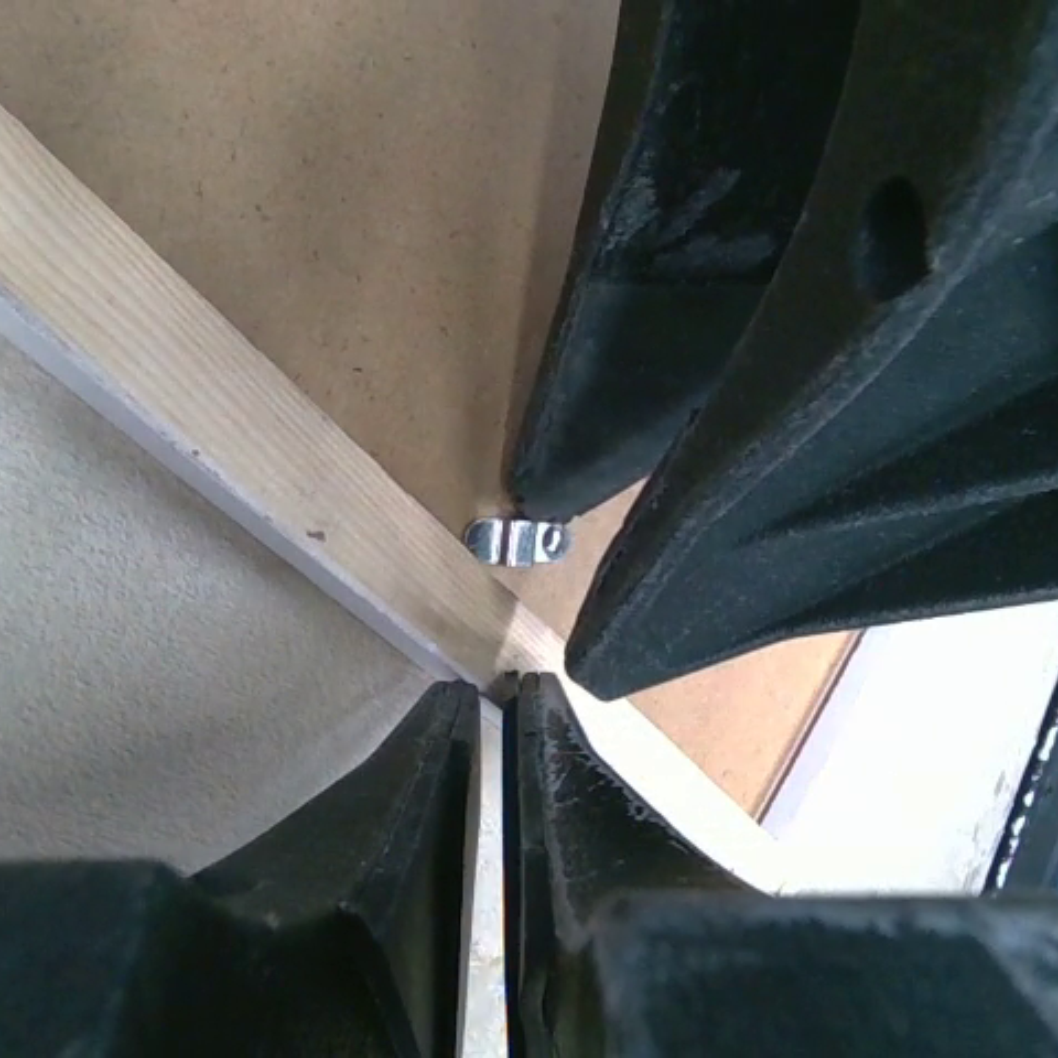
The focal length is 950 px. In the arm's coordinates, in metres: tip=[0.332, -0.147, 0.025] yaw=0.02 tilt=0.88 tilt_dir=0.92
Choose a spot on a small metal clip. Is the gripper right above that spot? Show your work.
Small metal clip: at (508, 541)
Spot straight below the gripper: (439, 670)
Error right in the image ≈ 0.007 m
Error up in the image ≈ 0.023 m
Image right, in the arm's axes = (cos(yaw), sin(yaw)) = (cos(0.02), sin(0.02)) = (1.000, 0.020)
Image up, in the arm's axes = (-sin(yaw), cos(yaw)) = (-0.020, 1.000)
Move = error right · image right + error up · image up = 0.007 · (1.000, 0.020) + 0.023 · (-0.020, 1.000) = (0.007, 0.023) m
Target = tip + move = (0.332, -0.147) + (0.007, 0.023) = (0.339, -0.124) m
Distance to move = √(0.007² + 0.023²) = 0.024 m
Lined up (within 0.02 m)? 0.024 ≥ 0.02, so no
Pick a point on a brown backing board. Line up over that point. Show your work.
Brown backing board: at (333, 144)
Spot straight below the gripper: (439, 670)
Error right in the image ≈ -0.022 m
Error up in the image ≈ 0.079 m
Image right, in the arm's axes = (cos(yaw), sin(yaw)) = (cos(0.02), sin(0.02)) = (1.000, 0.020)
Image up, in the arm's axes = (-sin(yaw), cos(yaw)) = (-0.020, 1.000)
Move = error right · image right + error up · image up = -0.022 · (1.000, 0.020) + 0.079 · (-0.020, 1.000) = (-0.024, 0.079) m
Target = tip + move = (0.332, -0.147) + (-0.024, 0.079) = (0.308, -0.068) m
Distance to move = √((-0.024)² + 0.079²) = 0.083 m
Already lined up (within 0.02 m)? 0.083 ≥ 0.02, so no
